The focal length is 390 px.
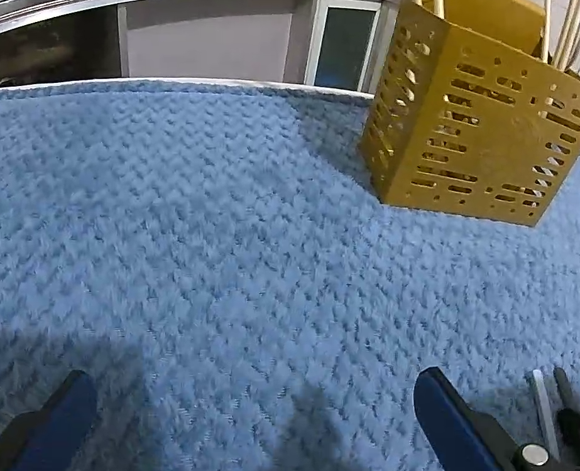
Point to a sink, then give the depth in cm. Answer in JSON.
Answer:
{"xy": [2, 4], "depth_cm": 69.9}

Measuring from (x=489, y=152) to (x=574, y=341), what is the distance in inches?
5.46

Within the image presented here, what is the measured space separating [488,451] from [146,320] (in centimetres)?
14.8

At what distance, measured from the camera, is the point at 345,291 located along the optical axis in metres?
0.199

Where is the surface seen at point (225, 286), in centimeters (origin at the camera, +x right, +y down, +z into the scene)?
(-3.2, 2.5, 18.7)

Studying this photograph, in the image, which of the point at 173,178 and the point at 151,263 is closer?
the point at 151,263

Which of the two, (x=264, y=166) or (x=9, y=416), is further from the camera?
(x=264, y=166)

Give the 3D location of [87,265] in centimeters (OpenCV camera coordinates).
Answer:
(-10.4, 1.4, 18.0)

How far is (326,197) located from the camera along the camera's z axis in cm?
25.0

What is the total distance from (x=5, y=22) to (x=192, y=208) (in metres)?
0.740

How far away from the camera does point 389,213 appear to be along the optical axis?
253 mm

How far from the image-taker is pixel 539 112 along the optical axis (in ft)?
0.680

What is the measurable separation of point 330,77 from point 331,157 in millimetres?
1137

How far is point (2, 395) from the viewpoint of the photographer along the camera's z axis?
4.83 inches

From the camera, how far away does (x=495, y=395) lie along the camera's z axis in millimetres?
167

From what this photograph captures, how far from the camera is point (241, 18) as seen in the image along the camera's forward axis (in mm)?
984

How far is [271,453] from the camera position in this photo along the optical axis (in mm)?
134

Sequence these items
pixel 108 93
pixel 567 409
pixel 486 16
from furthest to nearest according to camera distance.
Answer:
pixel 108 93 → pixel 486 16 → pixel 567 409
